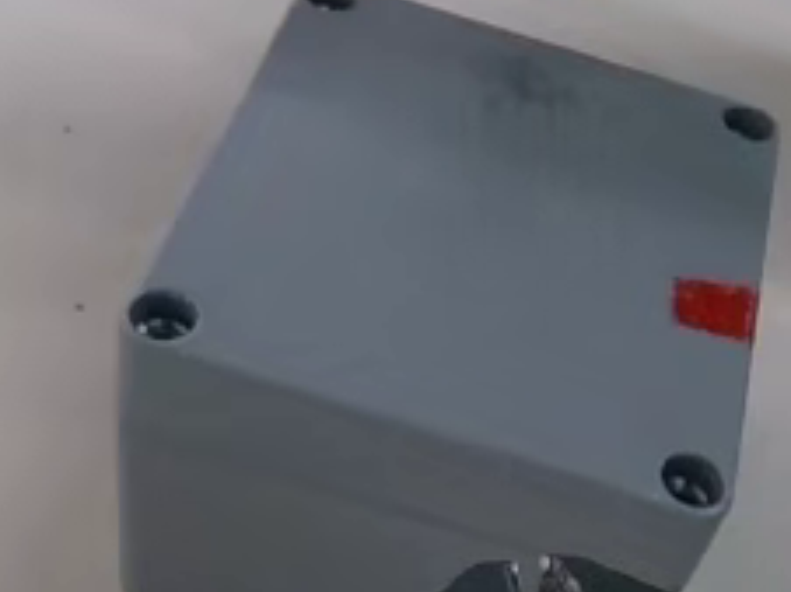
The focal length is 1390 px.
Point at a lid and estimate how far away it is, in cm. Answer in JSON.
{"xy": [512, 274], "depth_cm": 16.6}
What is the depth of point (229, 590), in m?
0.18
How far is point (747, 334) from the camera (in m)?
0.17
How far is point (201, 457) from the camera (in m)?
0.16
